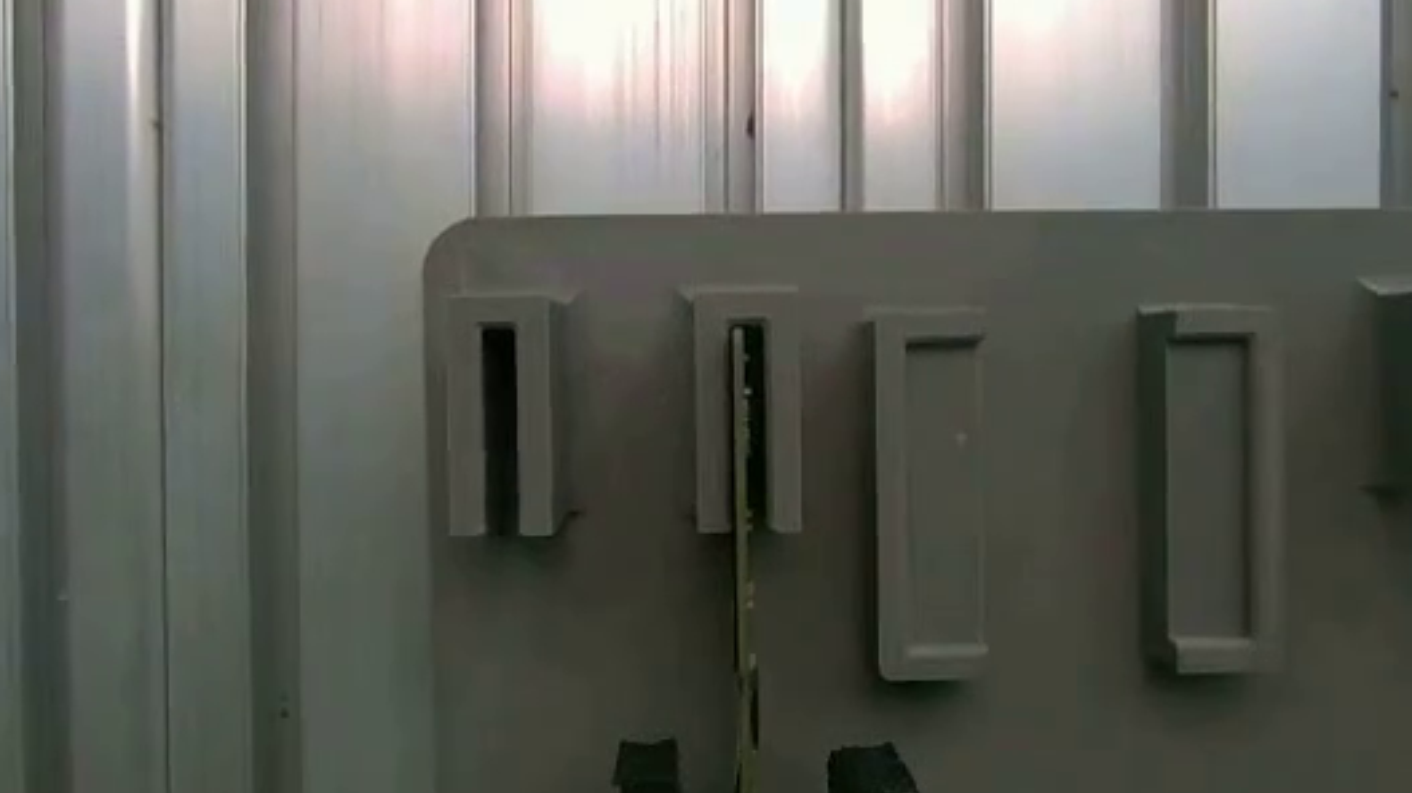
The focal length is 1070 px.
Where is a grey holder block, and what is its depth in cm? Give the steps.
Location: (1207, 357)
Opposite edges: (1211, 306), (1211, 673)
Size in pixels = 673 − 306 = 367 px
Physical size ≈ 5.8 cm
Depth = focal length × physical size / size in pixels = 1070 × 5.8 / 367 = 16.9 cm
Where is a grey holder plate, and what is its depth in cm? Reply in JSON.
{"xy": [1094, 563], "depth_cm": 17.7}
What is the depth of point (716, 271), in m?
0.176
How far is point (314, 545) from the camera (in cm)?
18.3
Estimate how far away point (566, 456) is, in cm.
16.8
